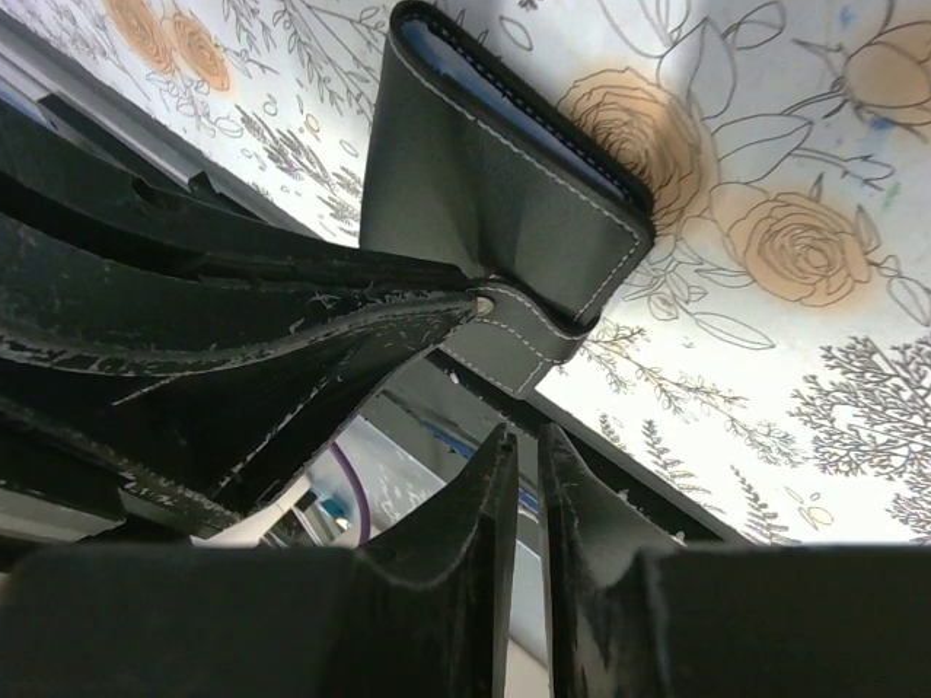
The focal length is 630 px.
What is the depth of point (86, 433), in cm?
9.1
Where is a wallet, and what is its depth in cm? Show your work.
Pixel: (500, 195)
Opposite edges: (373, 121), (599, 314)
Size in the image = √((599 - 373)² + (314 - 121)²) = 297 px
Physical size ≈ 7.6 cm
Depth = focal length · physical size / size in the image = 630 · 7.6 / 297 = 16.1 cm
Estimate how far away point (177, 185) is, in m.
0.328
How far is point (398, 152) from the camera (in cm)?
16.2
